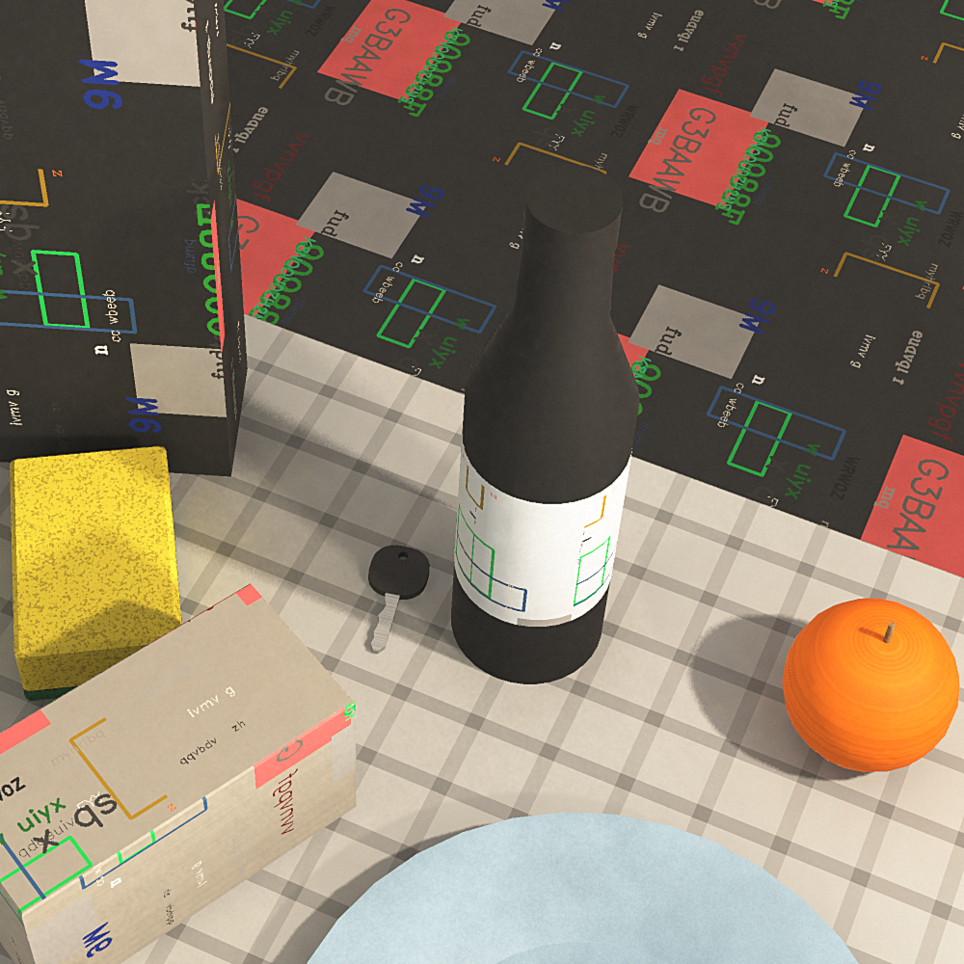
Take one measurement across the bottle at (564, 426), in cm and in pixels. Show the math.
Actual size ≈ 5.8 cm
Edges: (464, 410), (633, 437)
Size in the image = √((633 − 464)² + (437 − 410)²) = 171 px
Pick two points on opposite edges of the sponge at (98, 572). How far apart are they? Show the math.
Actual size ≈ 6.1 cm
Edges: (12, 580), (176, 566)
Size in the image = √((176 − 12)² + (580 − 566)²) = 165 px
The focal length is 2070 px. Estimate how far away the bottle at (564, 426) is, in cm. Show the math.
Depth = focal length × actual size ÷ size in the image = 2070 × 5.8 ÷ 171 = 70.2 cm
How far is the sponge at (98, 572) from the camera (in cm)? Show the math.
Depth = focal length × actual size ÷ size in the image = 2070 × 6.1 ÷ 165 = 76.5 cm
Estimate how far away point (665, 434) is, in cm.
166.6
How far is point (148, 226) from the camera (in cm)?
74.2
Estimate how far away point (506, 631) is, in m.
0.78
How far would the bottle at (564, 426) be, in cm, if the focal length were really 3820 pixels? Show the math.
Depth = focal length × actual size ÷ size in the image = 3820 × 5.8 ÷ 171 = 129.6 cm
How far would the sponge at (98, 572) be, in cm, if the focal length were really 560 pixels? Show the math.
Depth = focal length × actual size ÷ size in the image = 560 × 6.1 ÷ 165 = 20.7 cm
